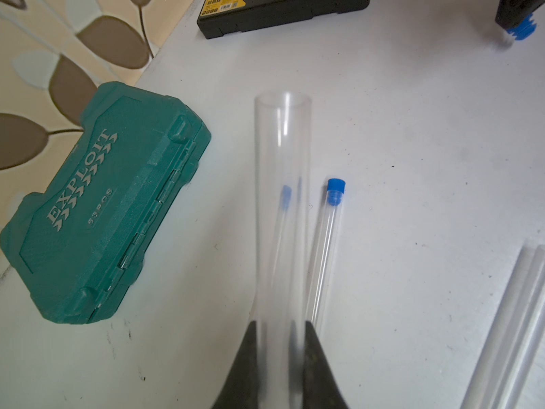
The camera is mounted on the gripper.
depth of the spot at x=236, y=111 relative to the spot at x=518, y=87, how much more
(Unit: meters) Just the number. 0.11
depth of the spot at x=131, y=95 relative to the spot at x=467, y=106, how much more
(Unit: meters) Just the number. 0.09
depth of the spot at x=196, y=106 relative to the spot at x=510, y=149, how much more
(Unit: meters) Just the number. 0.15
Depth to the spot at x=75, y=366, please. (Unit: meters) Just the number. 0.26
Not the pixel distance, the real one: how far is the spot at x=510, y=149 from the spot at x=196, y=106? (Unit: meters) Just the number. 0.34
